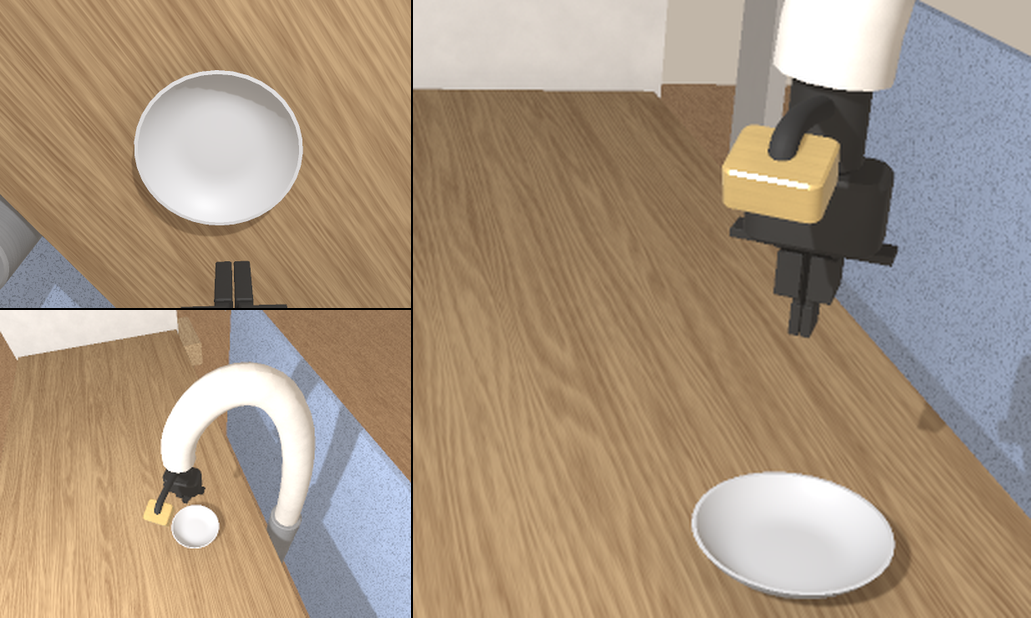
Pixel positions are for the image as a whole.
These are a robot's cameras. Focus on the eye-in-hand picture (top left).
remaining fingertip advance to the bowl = 17.5 cm.
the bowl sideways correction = Left by 1.0 cm.
